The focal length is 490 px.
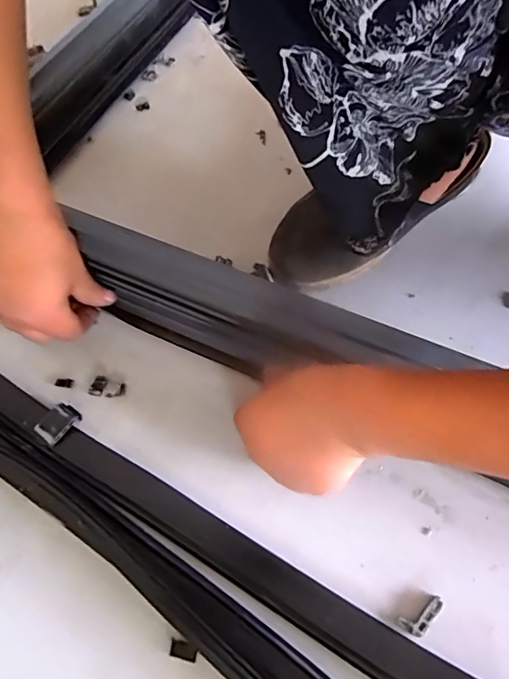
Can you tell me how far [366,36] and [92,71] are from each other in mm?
497

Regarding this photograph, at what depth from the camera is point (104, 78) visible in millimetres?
569

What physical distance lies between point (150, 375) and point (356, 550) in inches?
8.34

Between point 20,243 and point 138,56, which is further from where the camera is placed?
point 138,56

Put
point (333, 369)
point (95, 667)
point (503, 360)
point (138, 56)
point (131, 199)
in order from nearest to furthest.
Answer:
point (333, 369) < point (95, 667) < point (503, 360) < point (131, 199) < point (138, 56)

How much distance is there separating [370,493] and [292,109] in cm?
28.6

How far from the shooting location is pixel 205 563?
369mm

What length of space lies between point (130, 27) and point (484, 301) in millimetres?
534

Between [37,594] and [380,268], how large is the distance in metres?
0.379

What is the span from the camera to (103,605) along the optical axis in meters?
0.353

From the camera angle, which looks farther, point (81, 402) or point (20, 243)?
point (81, 402)

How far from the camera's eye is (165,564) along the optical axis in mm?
365

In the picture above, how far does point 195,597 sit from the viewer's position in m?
0.356

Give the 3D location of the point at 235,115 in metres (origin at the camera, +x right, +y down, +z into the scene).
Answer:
(-0.023, -0.273, 0.565)

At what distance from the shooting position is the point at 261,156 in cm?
54.3

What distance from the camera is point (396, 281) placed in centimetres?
45.8

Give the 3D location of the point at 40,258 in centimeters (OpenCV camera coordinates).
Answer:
(-15.8, -6.1, 35.6)

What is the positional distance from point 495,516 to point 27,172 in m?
0.416

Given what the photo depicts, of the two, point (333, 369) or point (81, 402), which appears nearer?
point (333, 369)

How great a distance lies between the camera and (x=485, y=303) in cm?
44.5

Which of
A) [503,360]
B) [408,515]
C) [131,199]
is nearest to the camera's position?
[408,515]

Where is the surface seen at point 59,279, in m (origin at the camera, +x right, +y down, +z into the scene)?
(-0.150, -0.047, 0.374)

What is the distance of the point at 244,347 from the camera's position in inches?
16.61
